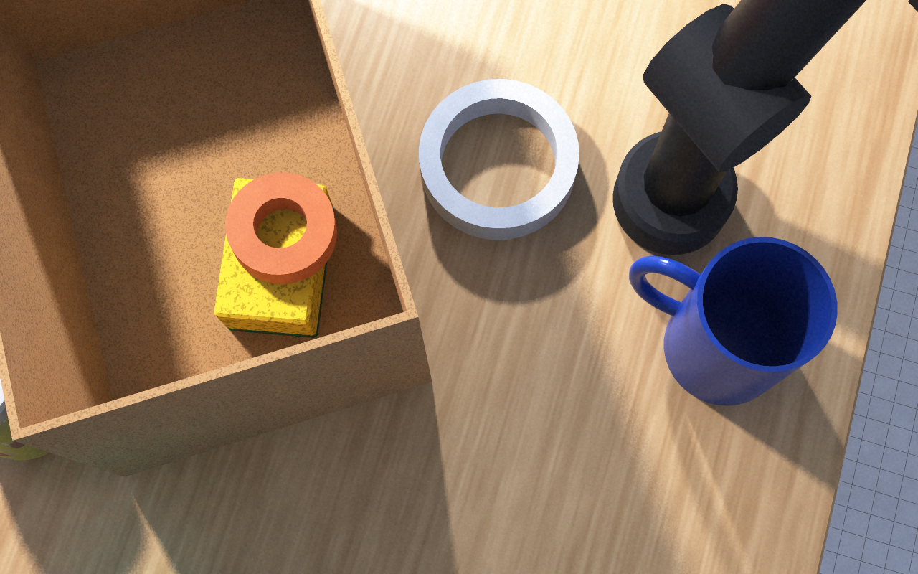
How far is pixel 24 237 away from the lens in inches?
24.14

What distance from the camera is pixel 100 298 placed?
70.9cm

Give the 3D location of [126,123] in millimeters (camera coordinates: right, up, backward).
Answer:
(-225, 111, -742)

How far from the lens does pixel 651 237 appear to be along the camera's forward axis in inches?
27.09

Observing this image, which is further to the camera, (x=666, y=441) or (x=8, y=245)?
(x=666, y=441)

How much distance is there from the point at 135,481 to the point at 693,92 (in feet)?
1.34

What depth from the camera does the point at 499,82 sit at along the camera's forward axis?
722mm

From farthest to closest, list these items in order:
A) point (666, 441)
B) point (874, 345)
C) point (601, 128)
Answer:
point (874, 345), point (601, 128), point (666, 441)

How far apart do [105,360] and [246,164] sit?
15.7cm

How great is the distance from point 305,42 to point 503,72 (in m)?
0.14

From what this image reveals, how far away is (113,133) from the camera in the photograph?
0.74 m

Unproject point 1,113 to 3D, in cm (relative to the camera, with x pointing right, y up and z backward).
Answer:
(-26.7, 10.1, -64.1)

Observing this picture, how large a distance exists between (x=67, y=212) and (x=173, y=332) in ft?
0.36

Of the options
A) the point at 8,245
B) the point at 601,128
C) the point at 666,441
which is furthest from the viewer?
the point at 601,128

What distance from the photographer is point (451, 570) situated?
66.3cm

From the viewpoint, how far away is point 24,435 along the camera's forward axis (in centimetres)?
51.8

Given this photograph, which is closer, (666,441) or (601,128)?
(666,441)

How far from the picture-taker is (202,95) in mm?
746

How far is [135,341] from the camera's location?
70.1cm

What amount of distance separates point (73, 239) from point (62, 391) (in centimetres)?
14.9

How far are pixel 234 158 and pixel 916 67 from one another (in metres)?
0.47

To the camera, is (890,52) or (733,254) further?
(890,52)

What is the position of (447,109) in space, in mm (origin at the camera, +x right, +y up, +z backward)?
(-8, 116, -718)
